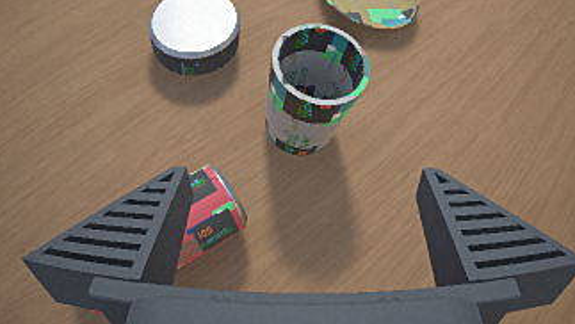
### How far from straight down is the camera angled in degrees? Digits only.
22

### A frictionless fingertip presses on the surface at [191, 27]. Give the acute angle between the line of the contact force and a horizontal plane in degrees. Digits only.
90

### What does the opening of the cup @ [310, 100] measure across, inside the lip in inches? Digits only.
2.3

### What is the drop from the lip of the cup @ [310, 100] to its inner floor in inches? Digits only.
3.6

